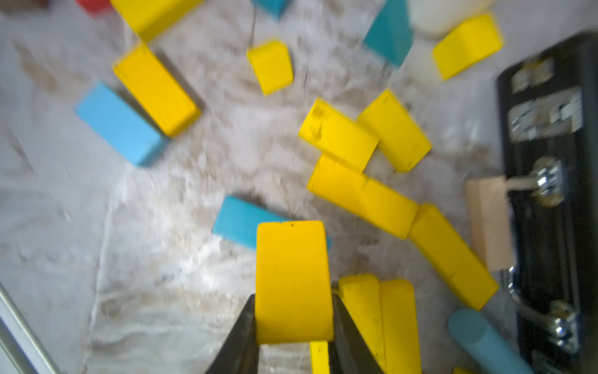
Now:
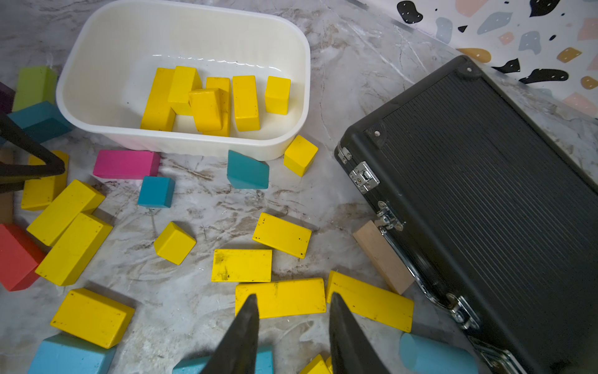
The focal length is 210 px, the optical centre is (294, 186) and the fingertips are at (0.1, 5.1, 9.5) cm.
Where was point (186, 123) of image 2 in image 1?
out of view
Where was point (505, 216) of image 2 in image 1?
out of view
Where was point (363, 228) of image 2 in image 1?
[486, 181]
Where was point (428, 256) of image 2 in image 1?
[557, 255]
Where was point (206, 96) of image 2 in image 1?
out of view
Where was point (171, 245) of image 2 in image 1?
[268, 64]
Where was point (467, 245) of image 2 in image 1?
out of view
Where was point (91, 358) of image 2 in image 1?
[146, 132]
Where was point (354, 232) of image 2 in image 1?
[469, 180]
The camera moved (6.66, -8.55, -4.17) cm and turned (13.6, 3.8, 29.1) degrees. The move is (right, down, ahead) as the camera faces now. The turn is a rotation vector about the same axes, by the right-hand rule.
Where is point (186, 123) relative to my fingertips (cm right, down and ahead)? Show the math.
Match in image 1: out of view, so can't triangulate
Estimated depth ≈ 26.7 cm
Right of the camera ≈ -13.8 cm
Down from the camera ≈ -7.4 cm
From the fingertips = (right, down, depth) − fingertips = (-13.8, -7.4, 26.7) − (0.1, 5.1, 9.5) = (-13.9, -12.5, 17.2) cm
Between the fingers? no
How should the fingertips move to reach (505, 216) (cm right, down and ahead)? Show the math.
Match in image 1: out of view, so can't triangulate
Estimated depth ≈ 20.7 cm
Right of the camera ≈ 20.8 cm
Down from the camera ≈ 2.8 cm
From the fingertips = (right, down, depth) − fingertips = (20.8, 2.8, 20.7) − (0.1, 5.1, 9.5) = (20.7, -2.3, 11.2) cm
Between the fingers? no
